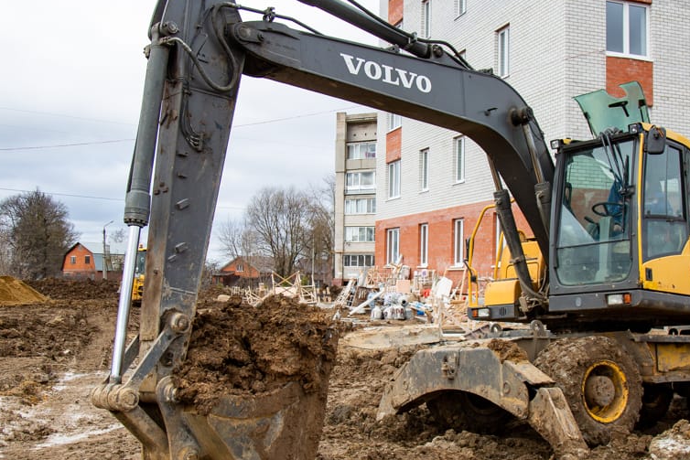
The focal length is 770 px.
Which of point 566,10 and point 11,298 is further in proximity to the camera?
point 11,298

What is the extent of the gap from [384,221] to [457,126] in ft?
78.8

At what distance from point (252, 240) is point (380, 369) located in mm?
66425

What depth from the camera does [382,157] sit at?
3118 cm

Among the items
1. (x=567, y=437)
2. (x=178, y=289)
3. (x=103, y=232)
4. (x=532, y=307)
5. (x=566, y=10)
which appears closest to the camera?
(x=178, y=289)

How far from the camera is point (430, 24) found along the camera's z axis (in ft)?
92.1

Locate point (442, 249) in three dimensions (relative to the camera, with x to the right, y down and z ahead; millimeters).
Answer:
(3320, 656, 26035)

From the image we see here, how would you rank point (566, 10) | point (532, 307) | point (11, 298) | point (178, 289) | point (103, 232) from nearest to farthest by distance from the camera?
1. point (178, 289)
2. point (532, 307)
3. point (566, 10)
4. point (11, 298)
5. point (103, 232)

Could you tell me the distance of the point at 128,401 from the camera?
4.08 meters

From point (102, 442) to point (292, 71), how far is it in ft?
14.9

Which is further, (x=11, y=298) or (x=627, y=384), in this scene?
(x=11, y=298)

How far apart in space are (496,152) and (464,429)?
2.73m

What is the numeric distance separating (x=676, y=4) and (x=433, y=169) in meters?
9.49

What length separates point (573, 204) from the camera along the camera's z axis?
7.24m

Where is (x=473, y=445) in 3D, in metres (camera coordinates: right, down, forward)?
(1.17, 1.97, 6.91)

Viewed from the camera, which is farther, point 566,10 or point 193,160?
point 566,10

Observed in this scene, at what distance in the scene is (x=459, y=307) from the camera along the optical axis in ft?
70.0

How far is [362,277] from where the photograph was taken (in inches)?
1278

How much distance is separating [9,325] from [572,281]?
618 inches

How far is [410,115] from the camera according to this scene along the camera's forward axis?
655 cm

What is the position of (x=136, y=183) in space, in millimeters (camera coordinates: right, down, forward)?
(-1190, -266, 4553)

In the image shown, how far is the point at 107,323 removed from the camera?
24.8 meters

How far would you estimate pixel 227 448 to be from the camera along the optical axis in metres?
4.40
